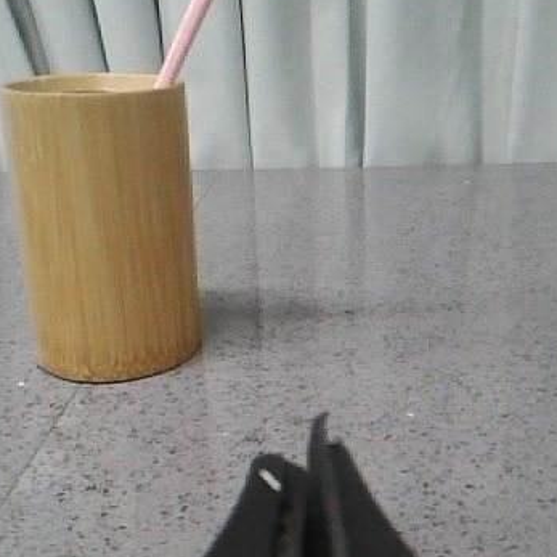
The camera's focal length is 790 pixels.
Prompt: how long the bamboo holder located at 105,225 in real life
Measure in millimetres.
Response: close to 150mm

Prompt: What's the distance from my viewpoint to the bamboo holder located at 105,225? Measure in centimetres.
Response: Close to 33.7cm.

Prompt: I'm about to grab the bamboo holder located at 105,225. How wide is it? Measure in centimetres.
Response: Maybe 7.5cm.

